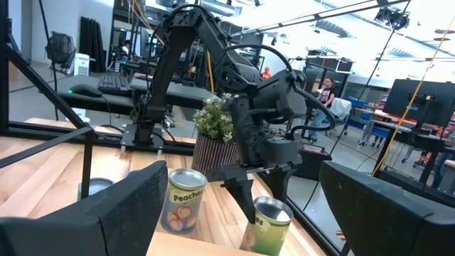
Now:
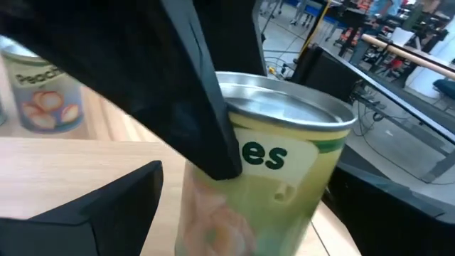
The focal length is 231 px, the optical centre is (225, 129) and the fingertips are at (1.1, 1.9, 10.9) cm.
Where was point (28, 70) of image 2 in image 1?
[181, 193]
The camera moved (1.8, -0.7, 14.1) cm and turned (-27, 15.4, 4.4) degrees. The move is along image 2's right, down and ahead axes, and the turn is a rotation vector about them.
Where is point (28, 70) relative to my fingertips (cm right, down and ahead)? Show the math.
In image 1: (181, 193)
Lens distortion: small
Corrected for the turn = (181, 193) rotated by (27, -15.4, -4.4) degrees = (113, 88)
Parallax in x = 113 - 28 = 85 px
Pixels from centre = 113 - 225 = -112 px
Depth = (focal length * move right - pixels from centre * move ahead) / parallax = (231 * 1.8 - (-112) * 14.1) / 85 = (415.8 - (-1579.2)) / 85 = 1995 / 85 = 23.5 cm
Right of the camera ~ -20.3 cm
Down from the camera ~ -6.1 cm
Offset = (right, down, depth) - fingertips = (-20.3, -6.1, 23.5) - (1.1, 1.9, 10.9) = (-21.4, -8.0, 12.6) cm
Between the fingers? no
